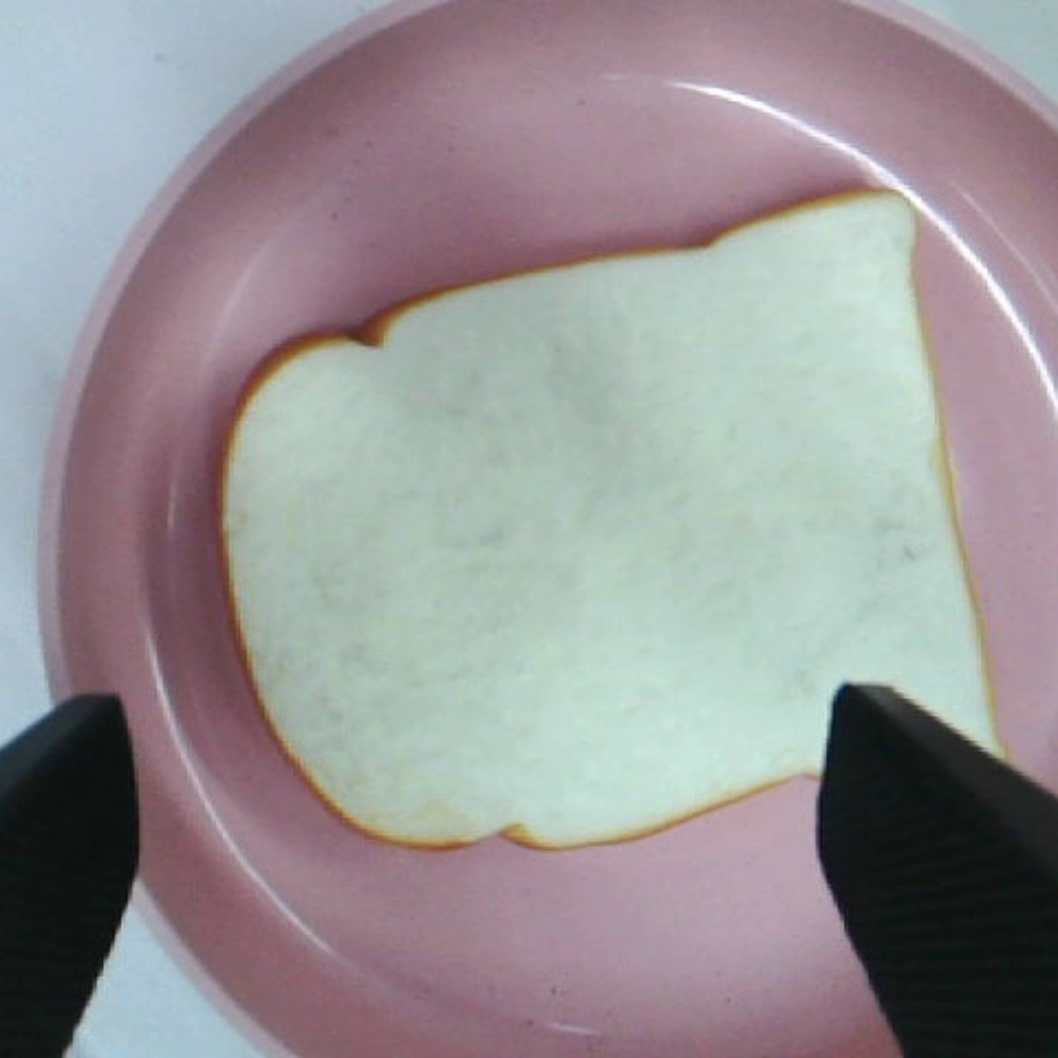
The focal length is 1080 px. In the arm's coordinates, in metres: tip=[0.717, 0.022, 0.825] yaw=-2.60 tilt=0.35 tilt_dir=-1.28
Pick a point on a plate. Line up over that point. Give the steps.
Plate: pixel (463, 142)
Where the gripper would land: (432, 654)
Gap right in the picture ≈ 0.005 m
Gap up in the picture ≈ 0.092 m
Picture right, in the arm's axes = (cos(yaw), sin(yaw)) = (cos(-2.60), sin(-2.60)) = (-0.857, -0.516)
Picture up, in the arm's axes = (-sin(yaw), cos(yaw)) = (0.516, -0.857)
Move = gap right × picture right + gap up × picture up = 0.005 × (-0.857, -0.516) + 0.092 × (0.516, -0.857) = (0.043, -0.081) m
Target = tip + move = (0.717, 0.022) + (0.043, -0.081) = (0.760, -0.059) m
Length of the move = √(0.043² + (-0.081)²) = 0.092 m
Already lined up (within 0.02 m)? 0.092 ≥ 0.02, so no
